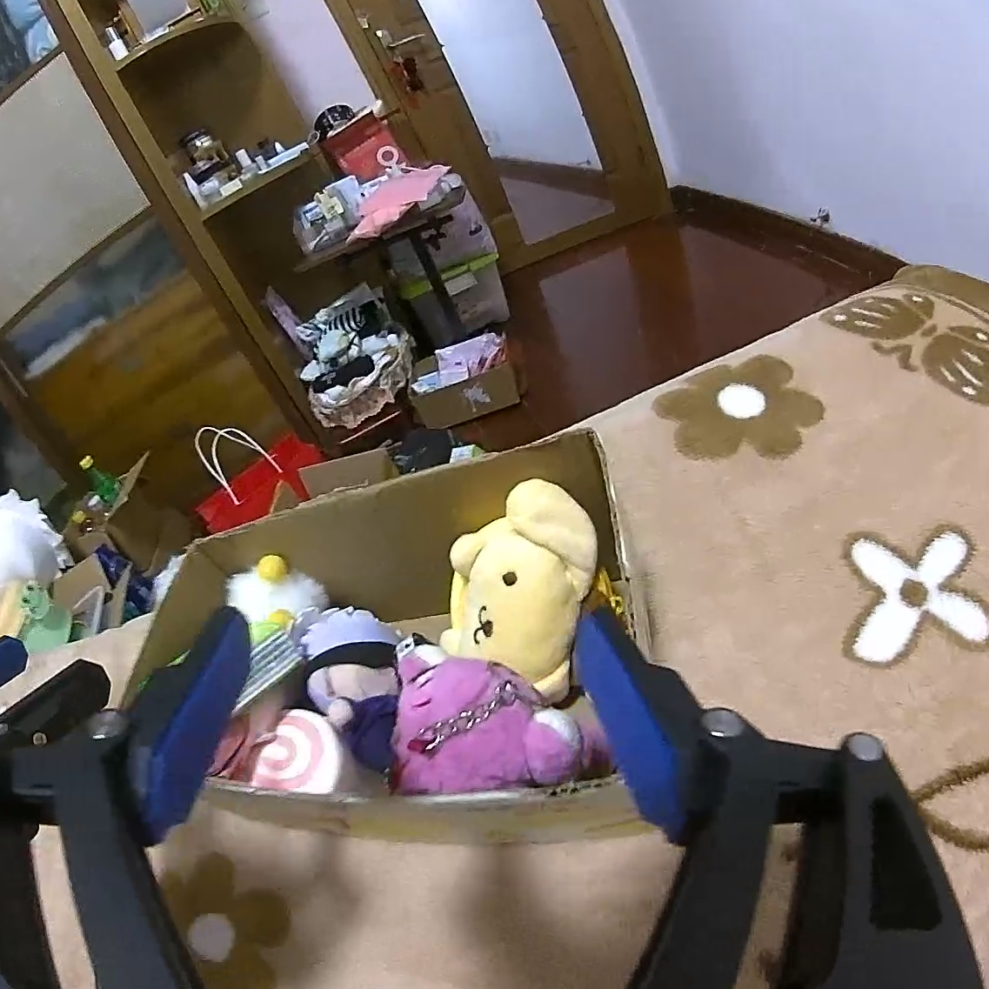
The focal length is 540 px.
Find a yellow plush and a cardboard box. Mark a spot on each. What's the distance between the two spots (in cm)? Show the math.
Yellow plush: at (525, 574), depth ≈ 22.0 cm
Cardboard box: at (496, 390), depth ≈ 117.1 cm
Difference in the image plane ≈ 26.5 cm
Depth difference = 117.1 − 22.0 = 95.1 cm
Straight-line distance = √(difference in the image plane² + depth difference²) = √(26.5² + 95.1²) = 98.7 cm
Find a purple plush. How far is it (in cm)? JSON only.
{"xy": [471, 727], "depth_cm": 13.7}
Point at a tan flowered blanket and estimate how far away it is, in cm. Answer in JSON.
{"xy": [868, 511], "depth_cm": 21.7}
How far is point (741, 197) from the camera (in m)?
1.378
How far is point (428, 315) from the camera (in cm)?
146.0
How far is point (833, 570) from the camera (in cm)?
21.1
